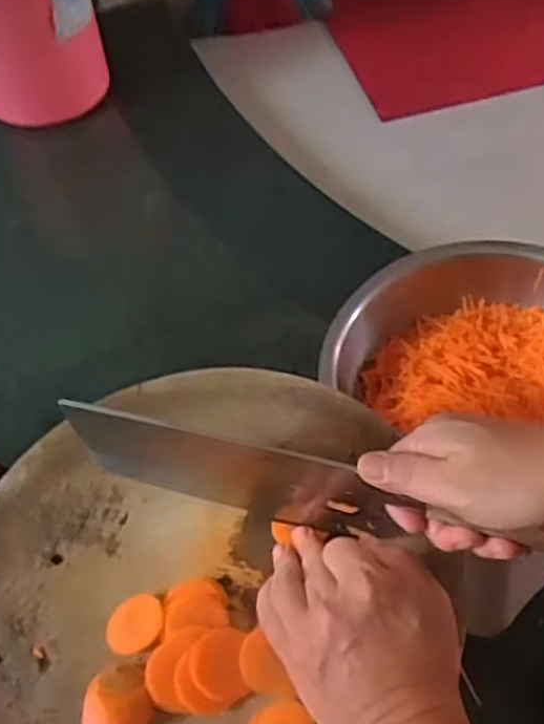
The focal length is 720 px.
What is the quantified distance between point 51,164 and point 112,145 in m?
0.149

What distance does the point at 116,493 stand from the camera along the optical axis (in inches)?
20.69

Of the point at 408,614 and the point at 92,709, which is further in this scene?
the point at 92,709

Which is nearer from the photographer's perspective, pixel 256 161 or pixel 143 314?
pixel 143 314

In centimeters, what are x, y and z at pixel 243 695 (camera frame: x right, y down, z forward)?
(-1.7, 20.2, 42.0)

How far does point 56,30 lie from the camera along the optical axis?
142.7cm

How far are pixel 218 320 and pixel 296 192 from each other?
31.1cm

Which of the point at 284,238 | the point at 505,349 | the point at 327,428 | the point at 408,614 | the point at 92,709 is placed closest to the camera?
the point at 408,614

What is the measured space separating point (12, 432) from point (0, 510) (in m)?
0.577

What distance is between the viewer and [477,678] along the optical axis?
2.556 ft

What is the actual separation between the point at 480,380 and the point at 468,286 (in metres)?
0.139

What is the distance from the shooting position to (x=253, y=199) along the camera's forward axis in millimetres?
1262

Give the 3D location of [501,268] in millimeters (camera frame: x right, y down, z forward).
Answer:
(264, -105, 807)

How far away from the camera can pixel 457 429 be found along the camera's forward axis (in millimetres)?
366

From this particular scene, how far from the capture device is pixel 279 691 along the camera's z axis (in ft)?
1.377

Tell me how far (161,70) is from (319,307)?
66.7 cm

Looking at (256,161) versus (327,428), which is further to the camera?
(256,161)

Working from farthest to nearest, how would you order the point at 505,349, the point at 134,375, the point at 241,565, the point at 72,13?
the point at 72,13 → the point at 134,375 → the point at 505,349 → the point at 241,565

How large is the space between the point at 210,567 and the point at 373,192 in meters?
1.386

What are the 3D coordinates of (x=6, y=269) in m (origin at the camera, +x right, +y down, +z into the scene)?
(-0.456, -0.154, 1.340)

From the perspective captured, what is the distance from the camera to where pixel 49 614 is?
0.475 meters

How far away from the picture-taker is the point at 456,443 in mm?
361

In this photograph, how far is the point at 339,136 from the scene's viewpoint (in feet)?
5.455
